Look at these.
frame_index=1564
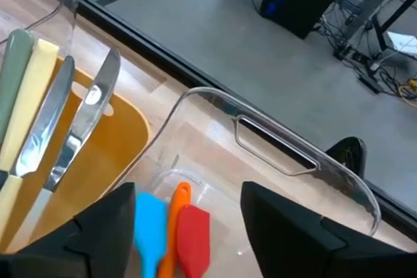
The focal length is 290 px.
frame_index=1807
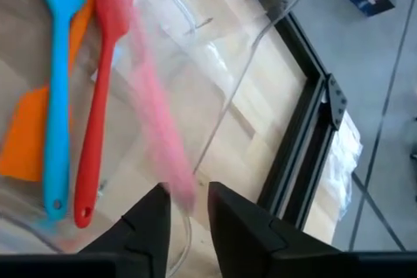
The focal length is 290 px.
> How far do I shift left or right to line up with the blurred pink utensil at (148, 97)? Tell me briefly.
Approximately 2.8 cm left.
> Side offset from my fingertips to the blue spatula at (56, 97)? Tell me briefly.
8.2 cm left or so.
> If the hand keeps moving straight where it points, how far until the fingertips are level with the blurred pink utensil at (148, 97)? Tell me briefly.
Around 15.2 cm to go.
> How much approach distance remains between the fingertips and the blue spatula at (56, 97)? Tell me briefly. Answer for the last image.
Around 8.6 cm forward.
